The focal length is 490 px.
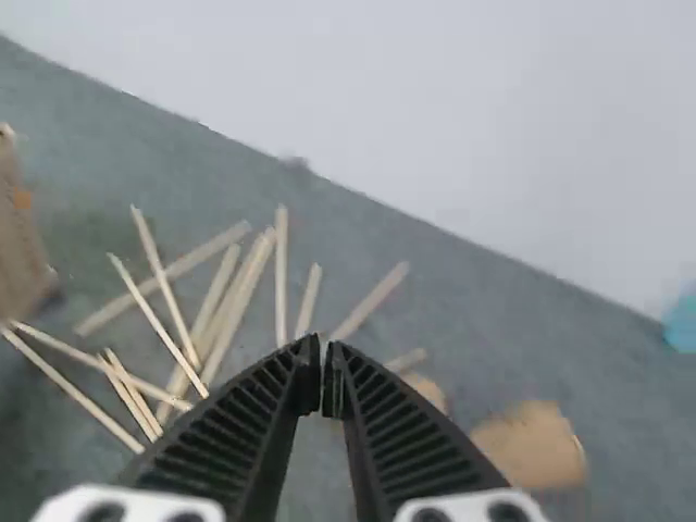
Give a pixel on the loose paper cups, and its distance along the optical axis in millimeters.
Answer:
(532, 444), 371 millimeters

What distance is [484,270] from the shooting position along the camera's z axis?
1.858ft

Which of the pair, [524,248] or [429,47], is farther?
[524,248]

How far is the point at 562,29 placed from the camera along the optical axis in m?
0.424

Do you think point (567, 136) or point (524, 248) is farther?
point (524, 248)

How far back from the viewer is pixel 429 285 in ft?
1.742

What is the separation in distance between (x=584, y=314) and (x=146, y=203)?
0.492 meters

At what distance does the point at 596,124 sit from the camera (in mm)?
466

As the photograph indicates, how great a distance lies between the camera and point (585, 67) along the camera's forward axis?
17.25 inches

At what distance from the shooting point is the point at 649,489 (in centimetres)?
43.6

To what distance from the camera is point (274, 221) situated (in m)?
0.535

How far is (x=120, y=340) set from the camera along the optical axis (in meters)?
0.408

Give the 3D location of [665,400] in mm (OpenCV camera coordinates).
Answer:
(315, 143, 505)

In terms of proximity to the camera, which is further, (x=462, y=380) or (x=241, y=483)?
(x=462, y=380)

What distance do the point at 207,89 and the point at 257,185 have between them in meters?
0.127

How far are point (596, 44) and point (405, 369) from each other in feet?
1.087

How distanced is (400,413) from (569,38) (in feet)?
1.423

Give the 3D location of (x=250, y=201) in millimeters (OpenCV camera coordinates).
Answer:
(-120, -67, 545)
